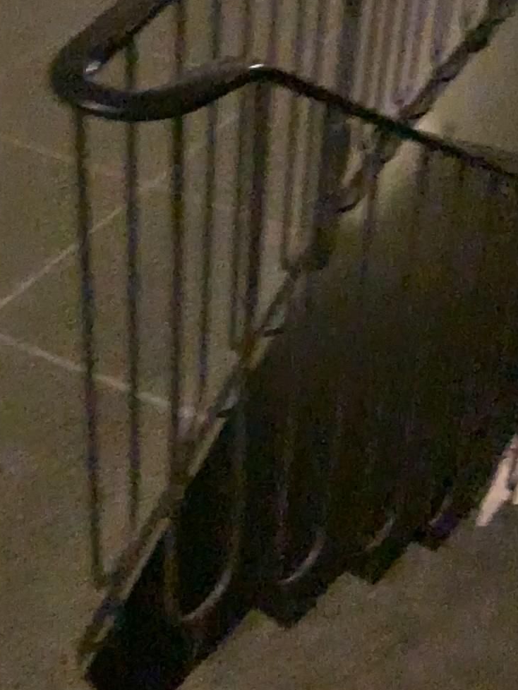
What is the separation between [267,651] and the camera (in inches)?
66.0

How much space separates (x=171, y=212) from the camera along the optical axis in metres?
2.16

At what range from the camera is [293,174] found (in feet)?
7.21

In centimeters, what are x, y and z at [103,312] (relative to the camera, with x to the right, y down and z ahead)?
(-31, -6, 224)

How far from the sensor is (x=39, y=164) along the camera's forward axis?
107 inches

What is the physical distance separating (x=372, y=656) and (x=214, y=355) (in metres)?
0.73

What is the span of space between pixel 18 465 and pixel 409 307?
0.71 metres

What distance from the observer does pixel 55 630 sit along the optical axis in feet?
5.46

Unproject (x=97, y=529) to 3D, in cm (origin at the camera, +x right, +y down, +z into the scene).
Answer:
(-26, 30, 183)

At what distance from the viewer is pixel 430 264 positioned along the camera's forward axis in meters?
1.86

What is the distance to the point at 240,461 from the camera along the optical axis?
6.17 ft

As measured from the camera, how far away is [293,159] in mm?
2220

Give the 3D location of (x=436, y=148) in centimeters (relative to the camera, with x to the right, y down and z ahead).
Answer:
(27, -30, 170)

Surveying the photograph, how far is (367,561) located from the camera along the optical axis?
2.07 meters
